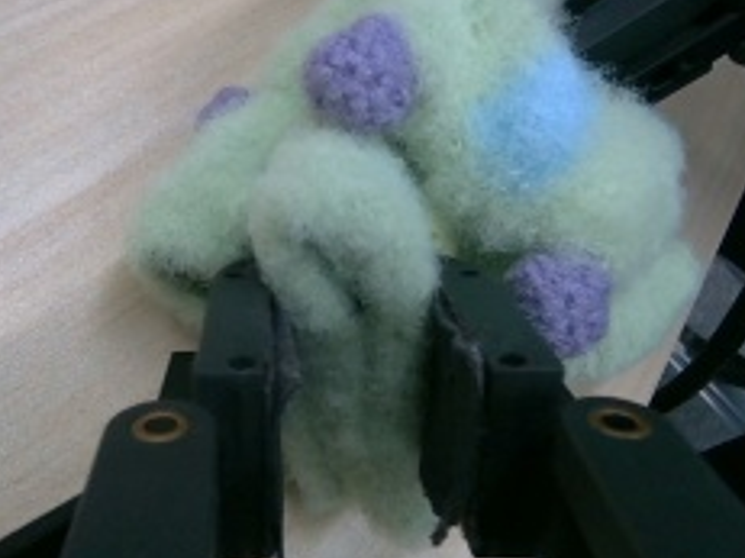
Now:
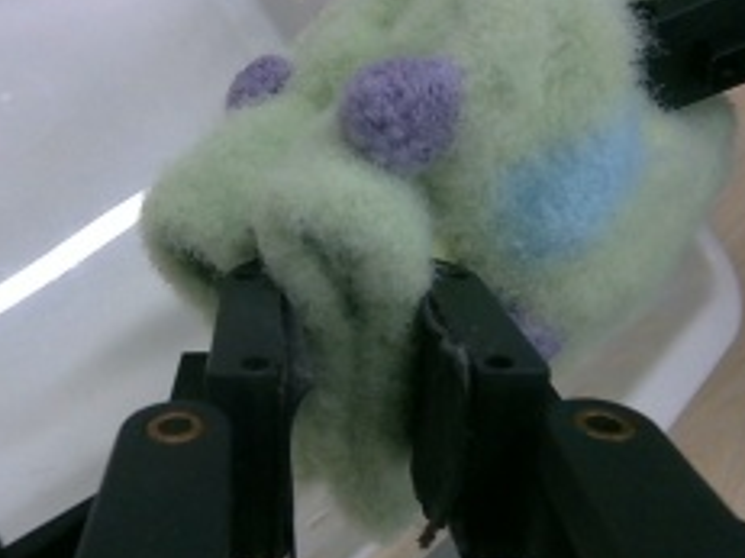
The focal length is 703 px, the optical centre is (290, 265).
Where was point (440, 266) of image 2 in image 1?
moved
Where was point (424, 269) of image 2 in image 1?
moved
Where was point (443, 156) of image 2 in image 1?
moved
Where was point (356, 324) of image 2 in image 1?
moved
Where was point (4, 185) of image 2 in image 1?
out of view
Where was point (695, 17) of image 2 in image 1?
moved
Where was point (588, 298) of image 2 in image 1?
moved
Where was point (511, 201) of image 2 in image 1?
moved
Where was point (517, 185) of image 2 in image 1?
moved
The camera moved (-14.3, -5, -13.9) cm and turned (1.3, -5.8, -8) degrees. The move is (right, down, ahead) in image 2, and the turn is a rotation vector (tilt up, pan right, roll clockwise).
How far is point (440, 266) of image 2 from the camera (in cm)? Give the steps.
Match in image 1: it moved, so can't triangulate
Depth by eye ≈ 8.9 cm
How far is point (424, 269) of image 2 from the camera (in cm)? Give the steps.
Match in image 1: it moved, so can't triangulate
Depth by eye ≈ 8.5 cm
